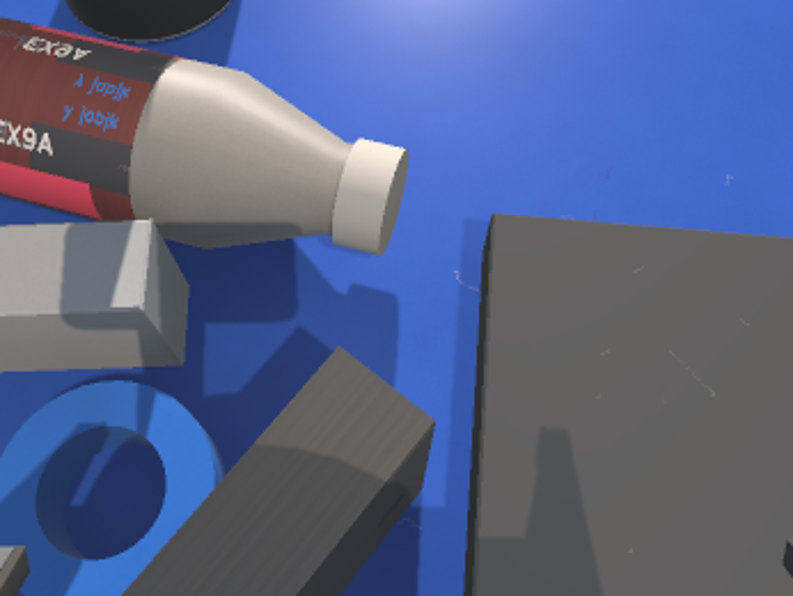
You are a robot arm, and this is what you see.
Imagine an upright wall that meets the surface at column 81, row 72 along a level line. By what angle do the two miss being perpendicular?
4°.
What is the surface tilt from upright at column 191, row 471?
90°.
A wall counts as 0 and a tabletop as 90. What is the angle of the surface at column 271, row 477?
90°.
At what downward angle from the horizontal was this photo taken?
67°.
